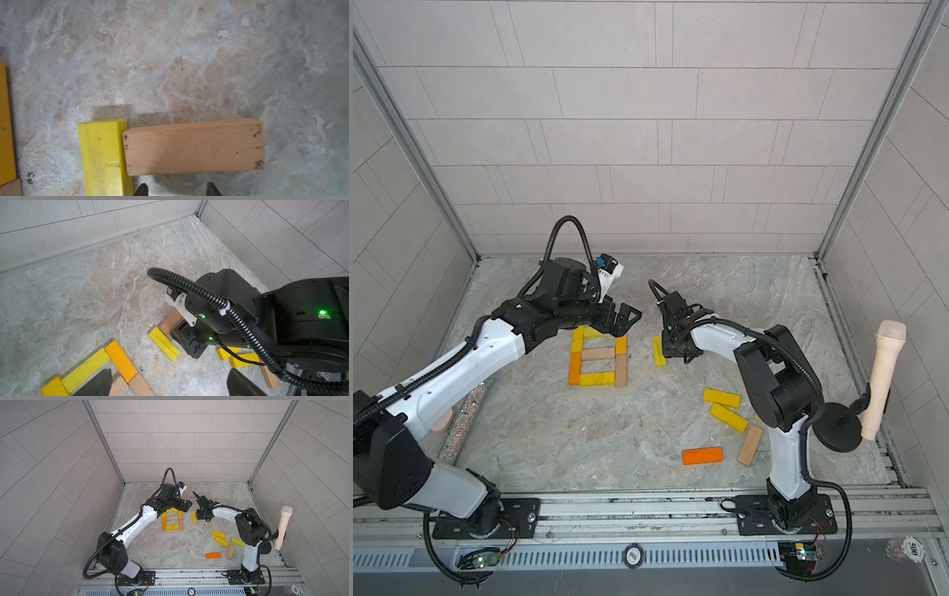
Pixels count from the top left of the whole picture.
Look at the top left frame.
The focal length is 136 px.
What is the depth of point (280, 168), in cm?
9.8
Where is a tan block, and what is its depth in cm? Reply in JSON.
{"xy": [194, 148], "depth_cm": 8.8}
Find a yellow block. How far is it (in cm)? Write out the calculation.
Pixel: (104, 167)
Endpoints: (84, 174), (126, 170)
Apparent span = sqrt((126 - 84)**2 + (174 - 170)**2) = 42 px
Real span ~ 3.1 cm
Distance = focal length * real span / apparent span = 136 * 3.1 / 42 = 10.0 cm
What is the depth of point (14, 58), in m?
0.113
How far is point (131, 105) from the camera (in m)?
0.106
